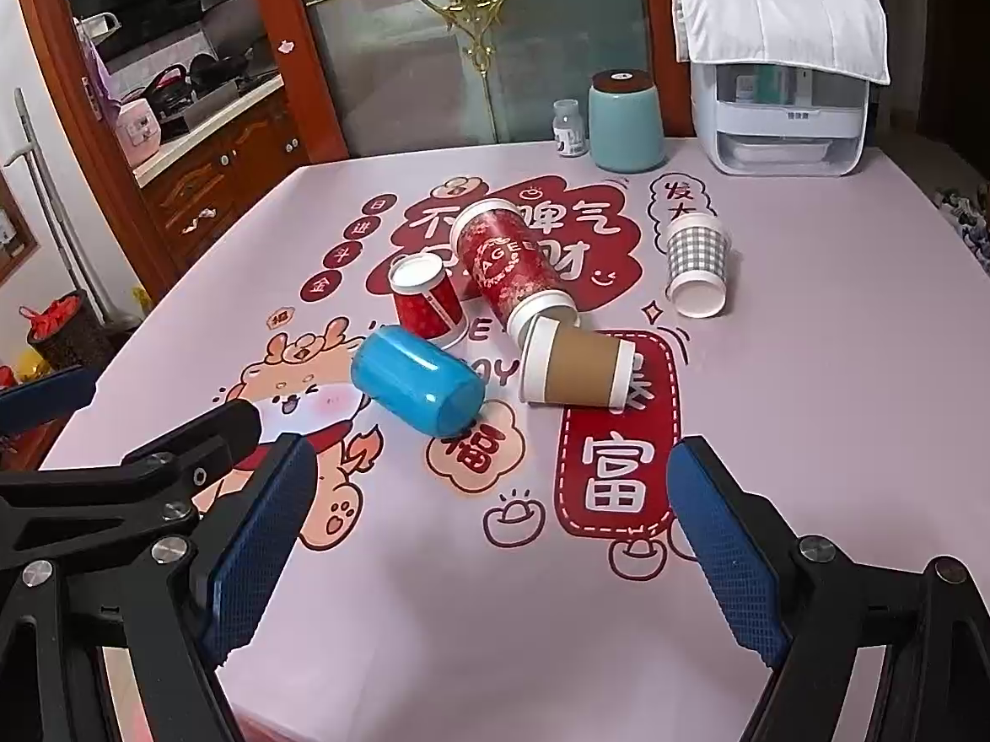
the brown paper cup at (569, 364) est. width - 6 centimetres
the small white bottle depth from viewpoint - 77 centimetres
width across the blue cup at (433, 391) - 6 centimetres
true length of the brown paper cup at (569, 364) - 9 centimetres
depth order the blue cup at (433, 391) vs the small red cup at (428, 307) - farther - the small red cup
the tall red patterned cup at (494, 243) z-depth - 50 centimetres
